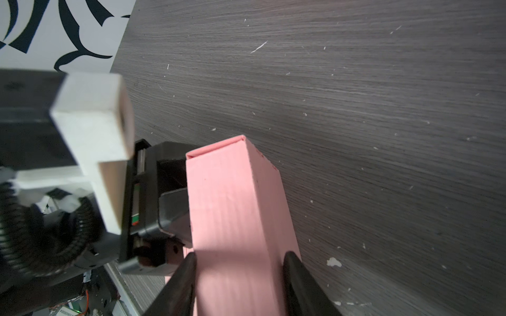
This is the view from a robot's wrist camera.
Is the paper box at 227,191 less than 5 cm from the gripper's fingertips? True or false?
True
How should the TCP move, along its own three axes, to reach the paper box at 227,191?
Left: 0.6 cm / up: 3.3 cm / forward: 1.3 cm
